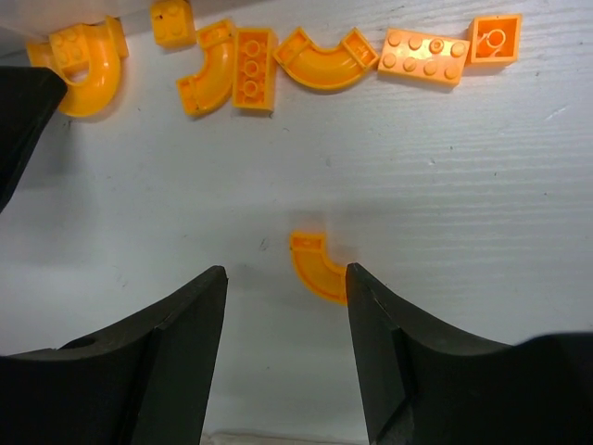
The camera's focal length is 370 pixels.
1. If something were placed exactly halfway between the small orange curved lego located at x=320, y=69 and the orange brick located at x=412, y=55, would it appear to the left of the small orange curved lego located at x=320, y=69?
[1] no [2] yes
[1] no
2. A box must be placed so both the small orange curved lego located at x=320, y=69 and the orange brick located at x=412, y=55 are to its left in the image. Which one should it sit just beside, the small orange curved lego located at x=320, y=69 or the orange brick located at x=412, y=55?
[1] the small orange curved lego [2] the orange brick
[2] the orange brick
